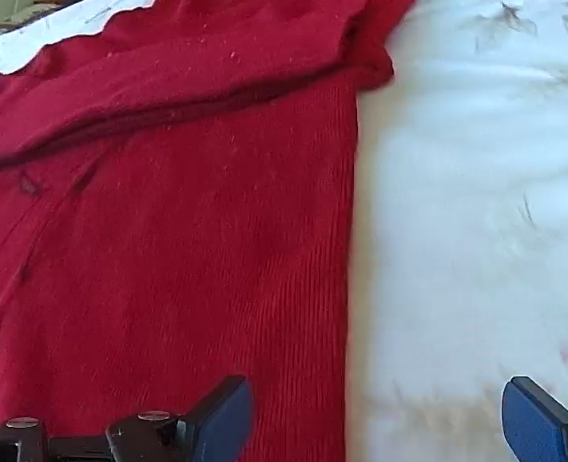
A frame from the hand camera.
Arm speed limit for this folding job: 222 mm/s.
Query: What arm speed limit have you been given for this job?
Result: 222 mm/s
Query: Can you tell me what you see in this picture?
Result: A red ribbed garment lies partly folded on a pale fabric surface with a faint floral pattern, with my gripper's fingers at the bottom edge.
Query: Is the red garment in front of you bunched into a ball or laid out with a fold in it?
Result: laid out with a fold
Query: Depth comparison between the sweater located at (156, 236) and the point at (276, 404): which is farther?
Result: The sweater located at (156, 236).
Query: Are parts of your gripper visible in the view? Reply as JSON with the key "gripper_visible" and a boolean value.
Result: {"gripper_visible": true}
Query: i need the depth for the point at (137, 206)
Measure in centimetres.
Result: 29.7cm.
